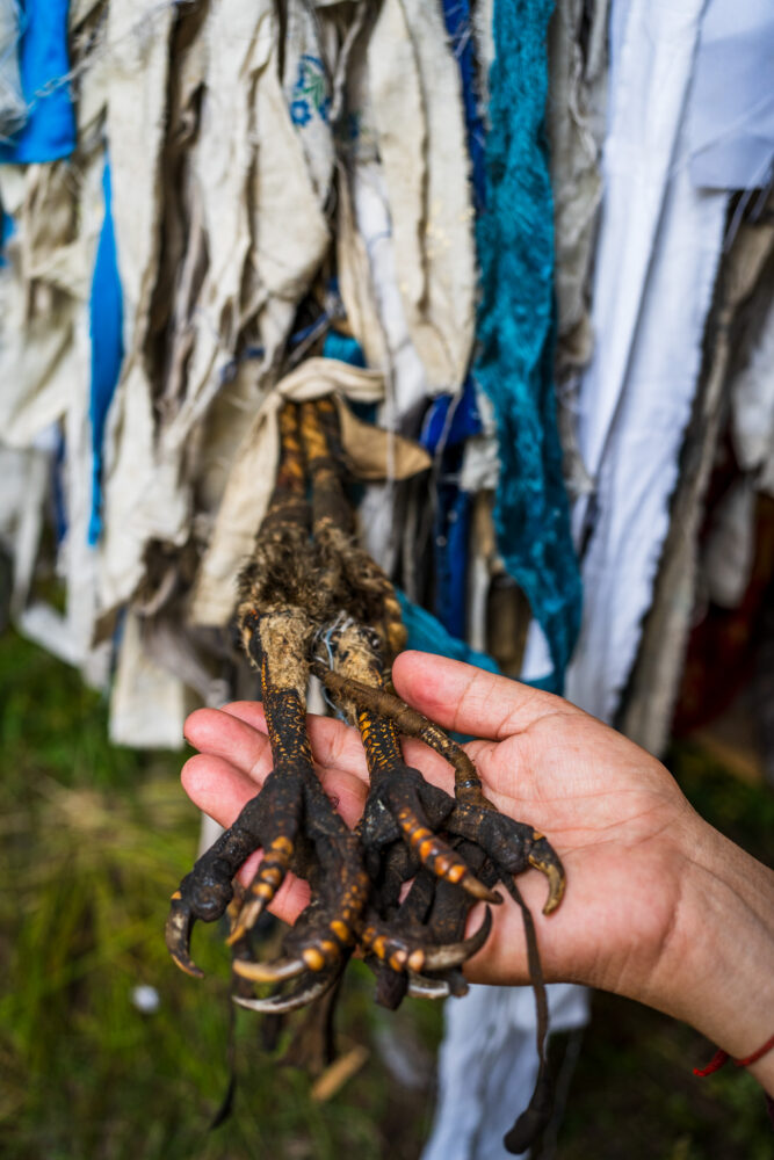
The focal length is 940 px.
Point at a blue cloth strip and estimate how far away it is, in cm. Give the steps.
Pixel: (102, 348)
Edge pixels: (95, 543), (106, 160)
Span in pixels = sqrt((106 - 95)^2 + (543 - 160)^2) = 383 px
Physical span: about 18.0 cm
Depth = focal length * physical span / span in pixels = 940 * 18.0 / 383 = 44.2 cm
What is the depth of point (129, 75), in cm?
40.1
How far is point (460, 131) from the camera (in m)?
0.396
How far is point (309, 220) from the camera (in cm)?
40.6
